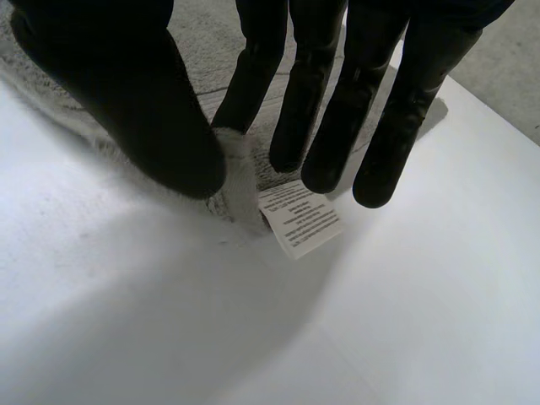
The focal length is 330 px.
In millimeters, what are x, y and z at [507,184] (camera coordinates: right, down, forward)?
(309, -20, 423)

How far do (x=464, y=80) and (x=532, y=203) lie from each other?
23.6 cm

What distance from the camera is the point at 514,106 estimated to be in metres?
0.51

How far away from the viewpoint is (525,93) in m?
0.50

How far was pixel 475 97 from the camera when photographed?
52.3cm

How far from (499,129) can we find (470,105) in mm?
56

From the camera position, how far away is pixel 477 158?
0.43 meters

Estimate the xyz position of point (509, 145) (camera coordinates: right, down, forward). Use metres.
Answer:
(0.349, -0.078, 0.474)

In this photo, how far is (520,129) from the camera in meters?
0.51

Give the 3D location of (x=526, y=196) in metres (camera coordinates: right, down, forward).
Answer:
(0.332, -0.005, 0.421)

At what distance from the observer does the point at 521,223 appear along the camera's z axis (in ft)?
1.28

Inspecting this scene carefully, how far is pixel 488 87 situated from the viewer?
0.52 meters

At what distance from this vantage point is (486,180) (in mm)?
416

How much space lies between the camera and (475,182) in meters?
0.41
